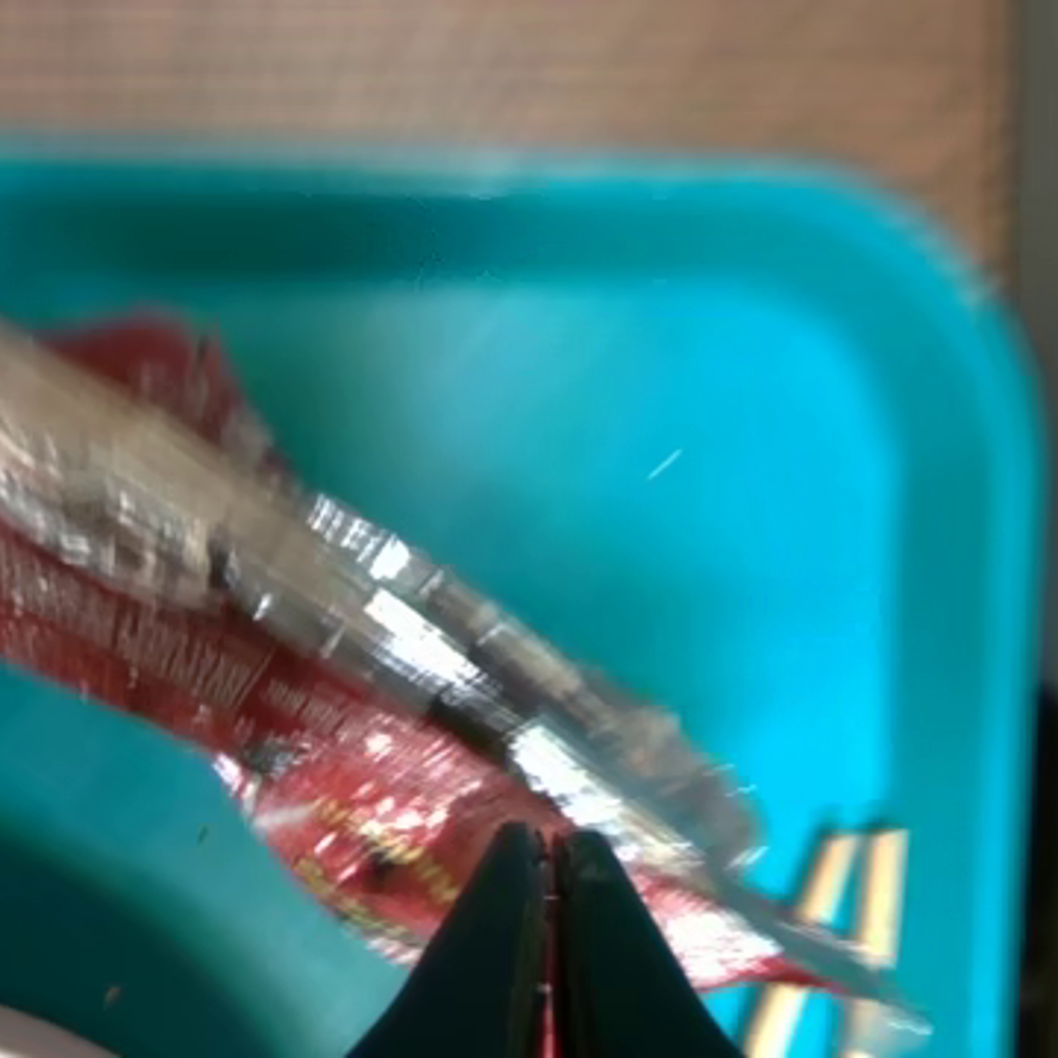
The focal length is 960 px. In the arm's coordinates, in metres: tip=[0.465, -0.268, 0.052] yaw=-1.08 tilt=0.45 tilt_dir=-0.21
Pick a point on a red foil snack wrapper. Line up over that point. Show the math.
Red foil snack wrapper: pixel (377, 803)
Going straight down, the gripper lands at: (493, 795)
Gap right in the picture ≈ -0.013 m
Gap up in the picture ≈ -0.001 m
Picture right, in the arm's axes = (cos(yaw), sin(yaw)) = (cos(-1.08), sin(-1.08)) = (0.471, -0.882)
Picture up, in the arm's axes = (-sin(yaw), cos(yaw)) = (0.882, 0.471)
Move = gap right · picture right + gap up · picture up = -0.013 · (0.471, -0.882) + (-0.001) · (0.882, 0.471) = (-0.007, 0.011) m
Goal = tip + move = (0.465, -0.268) + (-0.007, 0.011) = (0.458, -0.257) m
Distance to move = √((-0.007)² + 0.011²) = 0.013 m
Lined up already (within 0.02 m)? 0.013 < 0.02, so yes
